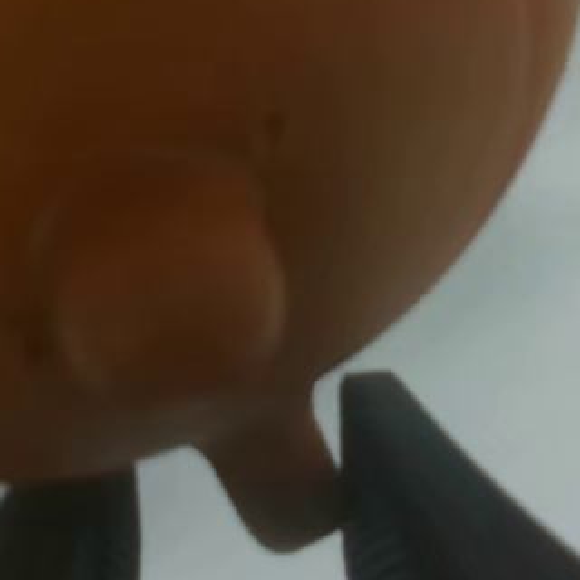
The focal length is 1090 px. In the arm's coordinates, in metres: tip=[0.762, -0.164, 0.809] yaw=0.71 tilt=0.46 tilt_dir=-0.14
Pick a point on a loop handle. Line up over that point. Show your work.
Loop handle: at (270, 493)
Spot straight below the gripper: (227, 435)
Error right in the image ≈ 0.000 m
Error up in the image ≈ 0.008 m (as if seen from straight overhead; perspective puts the point's pixel below the landing spot)
Image right, in the arm's axes = (cos(yaw), sin(yaw)) = (cos(0.71), sin(0.71)) = (0.758, 0.652)
Image up, in the arm's axes = (-sin(yaw), cos(yaw)) = (-0.652, 0.758)
Move = error right × image right + error up × image up = 0.000 × (0.758, 0.652) + 0.008 × (-0.652, 0.758) = (-0.005, 0.006) m
Target = tip + move = (0.762, -0.164) + (-0.005, 0.006) = (0.757, -0.158) m
Distance to move = √((-0.005)² + 0.006²) = 0.008 m
Lined up already (within 0.02 m)? 0.008 < 0.02, so yes
